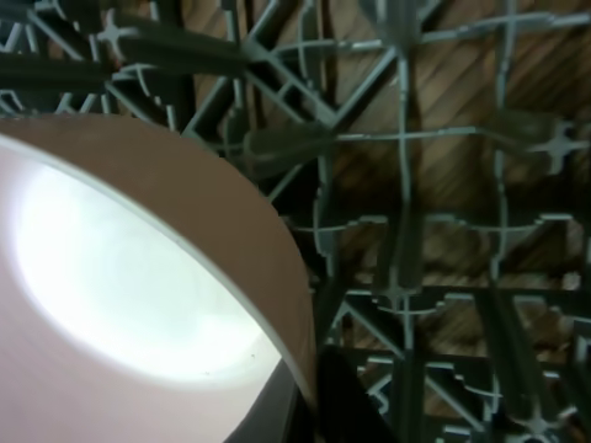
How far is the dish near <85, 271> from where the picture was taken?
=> ~12.5 centimeters
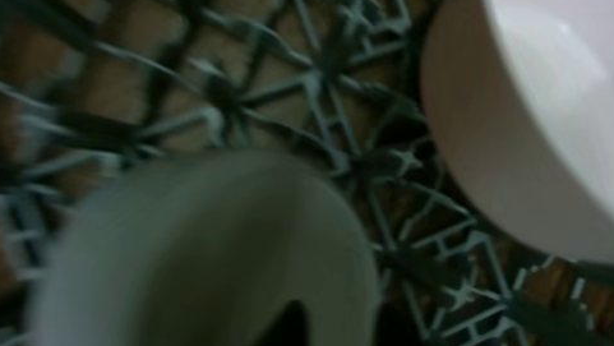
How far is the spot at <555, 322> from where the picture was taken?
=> ~22.9 centimeters
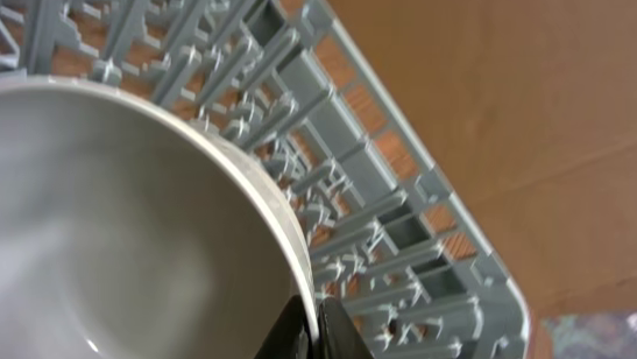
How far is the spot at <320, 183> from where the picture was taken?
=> ~34.9 centimeters
